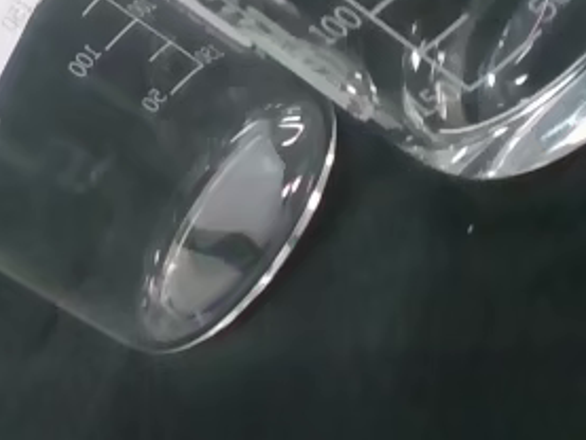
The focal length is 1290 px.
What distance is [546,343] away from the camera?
0.159 metres

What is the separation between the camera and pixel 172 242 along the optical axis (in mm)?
266

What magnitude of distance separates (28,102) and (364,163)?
0.223ft

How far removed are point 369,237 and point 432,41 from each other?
0.155ft

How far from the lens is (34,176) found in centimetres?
24.7

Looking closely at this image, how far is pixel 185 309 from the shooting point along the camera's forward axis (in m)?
0.246

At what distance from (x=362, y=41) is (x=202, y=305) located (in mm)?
85

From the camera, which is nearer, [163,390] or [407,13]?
[407,13]

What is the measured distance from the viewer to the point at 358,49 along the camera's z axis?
6.80 inches

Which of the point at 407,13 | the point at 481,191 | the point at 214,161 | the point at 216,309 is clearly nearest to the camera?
the point at 407,13

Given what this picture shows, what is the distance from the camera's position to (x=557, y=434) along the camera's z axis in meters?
0.149

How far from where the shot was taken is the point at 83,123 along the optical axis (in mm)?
256

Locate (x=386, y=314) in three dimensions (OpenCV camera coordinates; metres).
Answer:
(0.014, 0.014, 0.192)

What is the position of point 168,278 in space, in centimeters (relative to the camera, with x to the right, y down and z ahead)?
(-2.5, 1.2, 25.9)

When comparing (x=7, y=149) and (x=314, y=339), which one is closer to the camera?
(x=314, y=339)

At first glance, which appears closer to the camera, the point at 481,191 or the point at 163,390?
the point at 481,191

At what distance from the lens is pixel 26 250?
0.801 feet

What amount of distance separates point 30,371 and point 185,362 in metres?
0.079

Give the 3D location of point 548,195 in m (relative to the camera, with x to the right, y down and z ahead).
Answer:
(0.034, -0.003, 0.175)

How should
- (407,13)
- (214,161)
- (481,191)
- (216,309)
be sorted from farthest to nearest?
(214,161) → (216,309) → (481,191) → (407,13)

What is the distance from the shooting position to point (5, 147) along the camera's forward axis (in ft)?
0.793

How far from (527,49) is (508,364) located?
41 mm
